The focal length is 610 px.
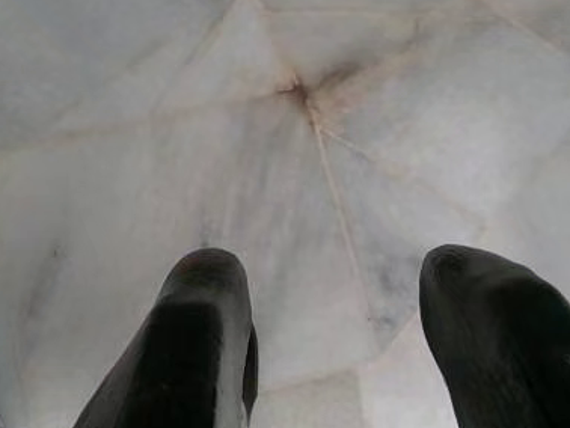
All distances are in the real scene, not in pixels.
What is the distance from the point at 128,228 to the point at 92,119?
0.405 feet

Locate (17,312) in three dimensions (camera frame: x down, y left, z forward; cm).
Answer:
(10.3, 27.8, 62.2)

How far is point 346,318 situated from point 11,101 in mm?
425

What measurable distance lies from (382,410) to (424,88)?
35.3 cm

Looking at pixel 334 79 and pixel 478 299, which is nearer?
pixel 478 299

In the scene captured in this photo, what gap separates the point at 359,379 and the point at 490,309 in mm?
585

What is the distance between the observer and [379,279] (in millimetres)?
650

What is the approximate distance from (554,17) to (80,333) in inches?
24.90

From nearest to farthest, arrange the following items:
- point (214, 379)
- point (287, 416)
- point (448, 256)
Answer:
point (214, 379) → point (448, 256) → point (287, 416)

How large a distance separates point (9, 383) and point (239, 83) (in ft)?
1.305

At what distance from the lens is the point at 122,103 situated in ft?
2.139

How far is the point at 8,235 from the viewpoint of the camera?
62.8 cm

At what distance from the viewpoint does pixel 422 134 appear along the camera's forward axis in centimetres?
67.3

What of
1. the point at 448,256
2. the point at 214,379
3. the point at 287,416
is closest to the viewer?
the point at 214,379

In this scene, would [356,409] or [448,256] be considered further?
[356,409]

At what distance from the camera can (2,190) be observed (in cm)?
63.2

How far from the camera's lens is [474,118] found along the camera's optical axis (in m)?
0.680

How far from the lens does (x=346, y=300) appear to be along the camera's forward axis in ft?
2.114

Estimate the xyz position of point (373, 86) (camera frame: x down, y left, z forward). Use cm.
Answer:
(-14.0, -9.7, 67.5)

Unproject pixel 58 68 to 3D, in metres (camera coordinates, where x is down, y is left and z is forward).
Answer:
(-0.157, 0.245, 0.651)

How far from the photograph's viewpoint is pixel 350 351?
0.639 meters

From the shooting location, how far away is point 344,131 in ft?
2.187

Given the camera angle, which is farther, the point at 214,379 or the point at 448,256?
the point at 448,256
